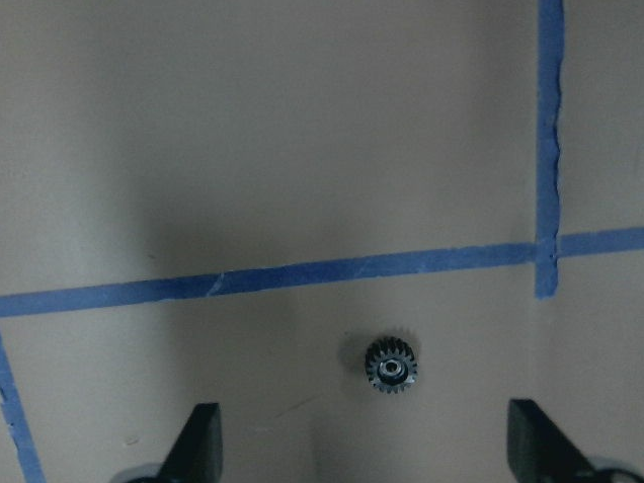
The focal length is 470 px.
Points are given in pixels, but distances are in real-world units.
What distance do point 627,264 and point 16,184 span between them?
256 mm

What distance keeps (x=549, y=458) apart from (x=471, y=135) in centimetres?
11.8

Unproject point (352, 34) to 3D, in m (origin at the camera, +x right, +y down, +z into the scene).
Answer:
(0.012, -0.077, 0.175)

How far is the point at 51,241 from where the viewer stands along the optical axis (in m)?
0.20

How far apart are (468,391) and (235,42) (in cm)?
17.9

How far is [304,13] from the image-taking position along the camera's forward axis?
0.17m

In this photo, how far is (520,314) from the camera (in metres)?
0.20

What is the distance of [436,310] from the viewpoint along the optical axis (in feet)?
0.67

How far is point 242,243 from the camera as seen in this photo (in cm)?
19.6

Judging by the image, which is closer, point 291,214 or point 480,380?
point 291,214

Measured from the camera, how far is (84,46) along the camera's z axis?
0.18 meters

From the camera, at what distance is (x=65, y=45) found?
17.6 centimetres

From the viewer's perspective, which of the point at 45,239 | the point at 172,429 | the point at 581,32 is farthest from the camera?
the point at 172,429

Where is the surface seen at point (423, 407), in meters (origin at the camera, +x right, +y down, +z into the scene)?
(0.047, 0.077, 0.217)

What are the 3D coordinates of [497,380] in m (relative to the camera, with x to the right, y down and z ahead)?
(0.080, 0.063, 0.213)

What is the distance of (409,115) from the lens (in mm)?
183

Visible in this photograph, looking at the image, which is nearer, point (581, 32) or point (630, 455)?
point (581, 32)

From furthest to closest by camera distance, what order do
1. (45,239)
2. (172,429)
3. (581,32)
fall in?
1. (172,429)
2. (45,239)
3. (581,32)

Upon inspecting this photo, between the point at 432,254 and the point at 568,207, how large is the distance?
58 millimetres

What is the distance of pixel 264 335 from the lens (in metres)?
0.21

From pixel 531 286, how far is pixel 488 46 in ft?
0.33
